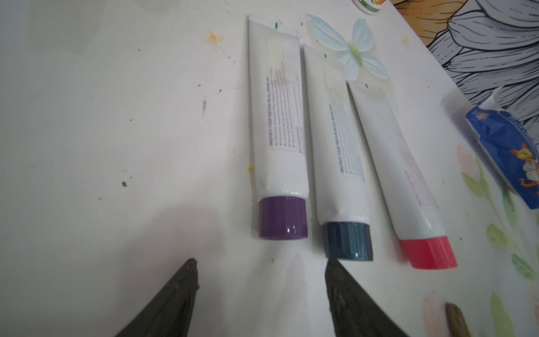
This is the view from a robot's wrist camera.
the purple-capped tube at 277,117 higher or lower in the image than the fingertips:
higher
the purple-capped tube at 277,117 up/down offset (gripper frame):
58 mm up
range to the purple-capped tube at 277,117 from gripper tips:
84 mm
